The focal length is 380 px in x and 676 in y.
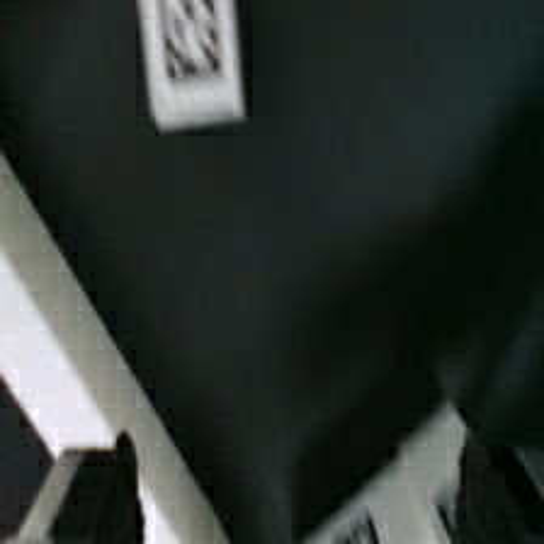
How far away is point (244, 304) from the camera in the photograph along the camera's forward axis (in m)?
0.18

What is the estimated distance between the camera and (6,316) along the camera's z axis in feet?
0.46

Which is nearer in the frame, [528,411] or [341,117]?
[341,117]

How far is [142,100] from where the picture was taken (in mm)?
160

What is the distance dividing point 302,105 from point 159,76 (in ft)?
0.21

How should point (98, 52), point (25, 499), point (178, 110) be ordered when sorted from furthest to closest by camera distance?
1. point (25, 499)
2. point (98, 52)
3. point (178, 110)

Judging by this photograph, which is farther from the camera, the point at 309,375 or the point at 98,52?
the point at 309,375

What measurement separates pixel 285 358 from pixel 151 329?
0.06 metres

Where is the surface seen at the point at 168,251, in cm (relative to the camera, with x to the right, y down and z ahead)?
(-4.8, -0.4, 17.1)

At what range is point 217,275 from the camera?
6.87 inches

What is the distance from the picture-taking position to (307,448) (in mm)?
190

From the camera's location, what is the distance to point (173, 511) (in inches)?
6.54

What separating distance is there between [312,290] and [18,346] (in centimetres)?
11.8

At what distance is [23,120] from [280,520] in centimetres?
15.4

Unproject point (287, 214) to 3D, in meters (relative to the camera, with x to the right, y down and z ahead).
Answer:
(0.005, -0.013, 0.173)

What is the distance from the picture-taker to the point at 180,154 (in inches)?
6.50

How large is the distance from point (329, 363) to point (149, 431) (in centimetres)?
8.4

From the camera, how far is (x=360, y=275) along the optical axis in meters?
0.18

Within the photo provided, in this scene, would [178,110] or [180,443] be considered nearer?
[178,110]

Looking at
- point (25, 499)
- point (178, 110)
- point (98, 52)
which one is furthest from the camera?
point (25, 499)

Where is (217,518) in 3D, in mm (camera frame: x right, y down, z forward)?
(-29, 70, 191)

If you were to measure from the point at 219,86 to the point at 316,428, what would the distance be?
10.6cm

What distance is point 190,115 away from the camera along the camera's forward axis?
0.13m
